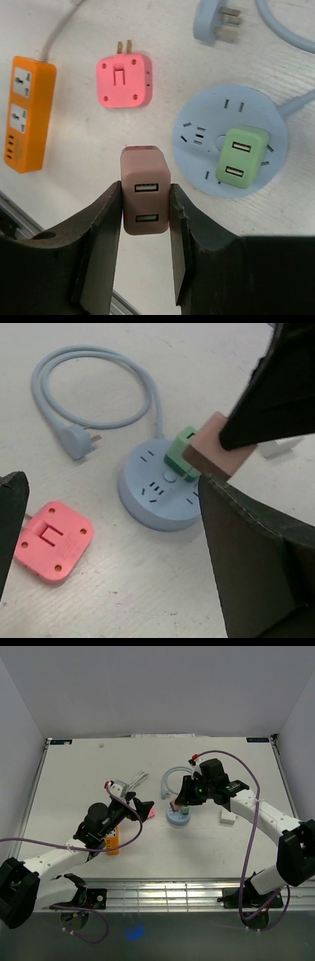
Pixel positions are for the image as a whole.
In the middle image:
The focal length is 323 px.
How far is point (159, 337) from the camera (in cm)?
55.1
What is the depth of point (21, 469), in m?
0.342
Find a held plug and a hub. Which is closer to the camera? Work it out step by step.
Held plug: pixel (220, 447), depth ≈ 24.4 cm
Hub: pixel (153, 495), depth ≈ 32.8 cm
Comparison: 24.4 < 32.8
Closer: held plug
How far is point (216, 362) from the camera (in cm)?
54.6
